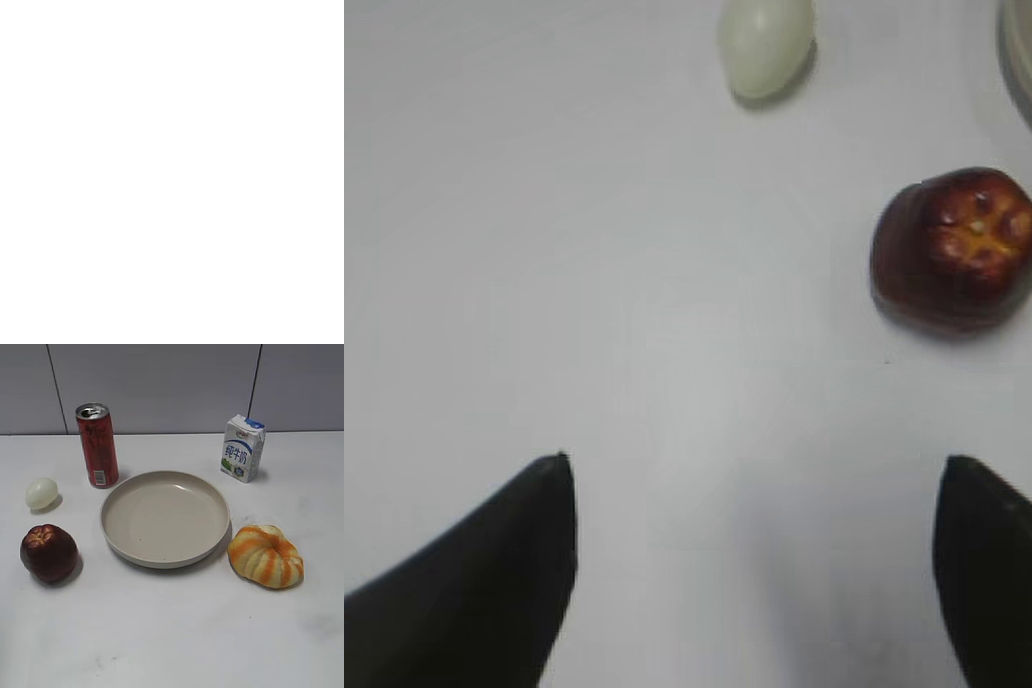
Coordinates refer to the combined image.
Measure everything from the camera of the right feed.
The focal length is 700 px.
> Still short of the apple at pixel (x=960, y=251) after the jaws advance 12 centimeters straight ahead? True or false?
true
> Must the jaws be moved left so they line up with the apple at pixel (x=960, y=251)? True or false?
false
